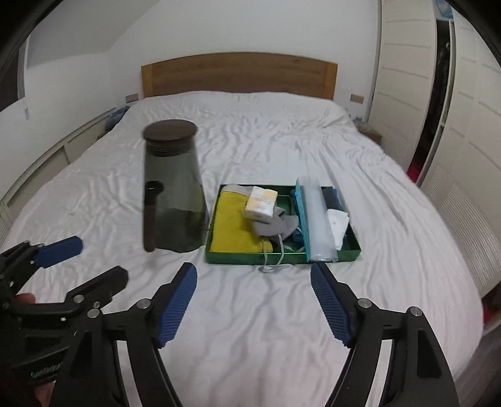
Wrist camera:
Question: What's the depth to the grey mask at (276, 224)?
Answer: It's roughly 13.7 inches from the lens.

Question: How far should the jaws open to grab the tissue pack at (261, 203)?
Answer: 2.0 inches

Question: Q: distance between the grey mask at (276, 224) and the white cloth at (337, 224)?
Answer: Just about 4.8 inches.

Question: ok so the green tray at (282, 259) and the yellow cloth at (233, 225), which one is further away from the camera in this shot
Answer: I'd go with the yellow cloth.

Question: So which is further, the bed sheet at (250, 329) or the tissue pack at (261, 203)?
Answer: The tissue pack is deeper.

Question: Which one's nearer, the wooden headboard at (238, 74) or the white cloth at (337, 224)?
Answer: The white cloth is in front.

